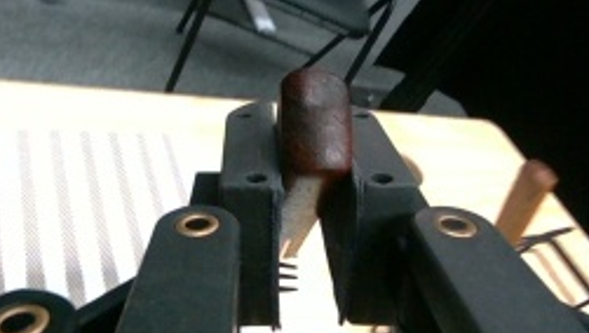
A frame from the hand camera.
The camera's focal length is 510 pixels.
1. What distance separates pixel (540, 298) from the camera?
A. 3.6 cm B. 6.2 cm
B
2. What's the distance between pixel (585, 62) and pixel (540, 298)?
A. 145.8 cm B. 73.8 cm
A
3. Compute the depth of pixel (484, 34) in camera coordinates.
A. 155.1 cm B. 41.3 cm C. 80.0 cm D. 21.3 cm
A
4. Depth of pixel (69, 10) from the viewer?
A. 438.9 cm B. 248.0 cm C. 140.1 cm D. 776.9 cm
C
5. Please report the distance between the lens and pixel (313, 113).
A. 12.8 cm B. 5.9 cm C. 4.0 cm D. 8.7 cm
D
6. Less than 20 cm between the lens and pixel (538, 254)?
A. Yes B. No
B
